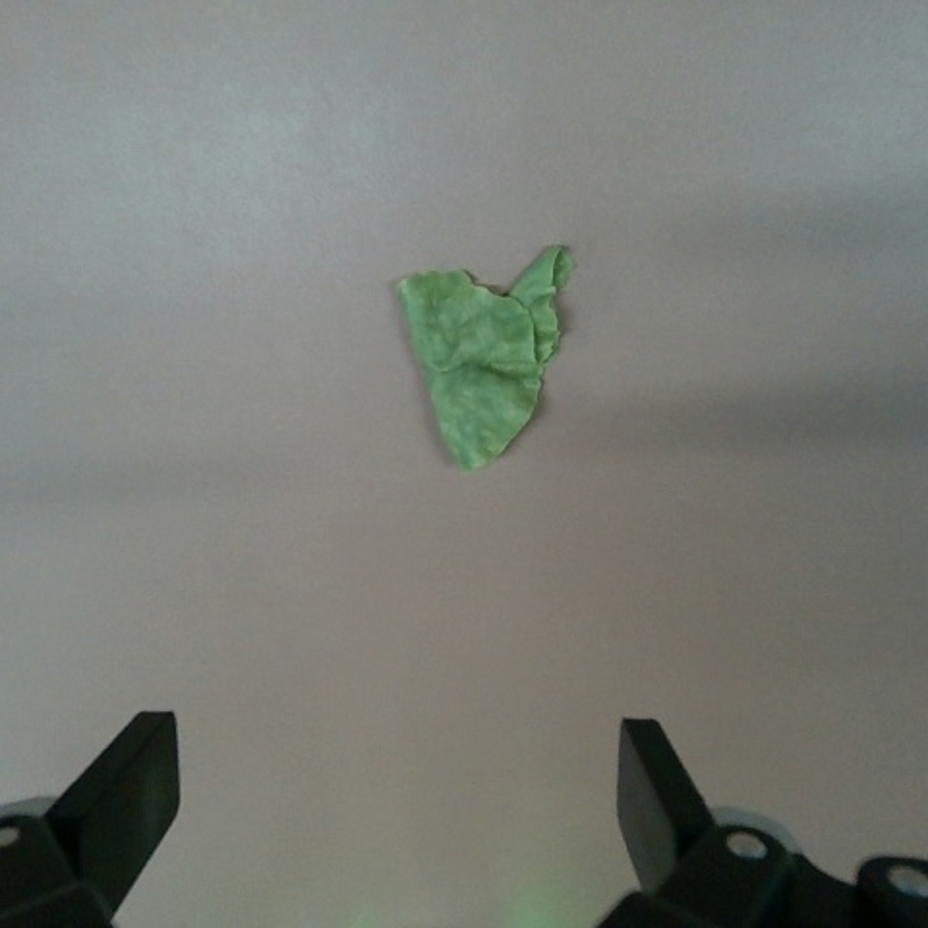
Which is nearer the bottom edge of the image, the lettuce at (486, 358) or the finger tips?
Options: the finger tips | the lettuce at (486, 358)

the finger tips

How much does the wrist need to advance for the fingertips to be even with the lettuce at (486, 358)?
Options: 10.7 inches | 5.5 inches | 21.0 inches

10.7 inches

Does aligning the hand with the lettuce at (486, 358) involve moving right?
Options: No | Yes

Yes

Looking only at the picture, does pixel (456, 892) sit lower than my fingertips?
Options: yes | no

yes

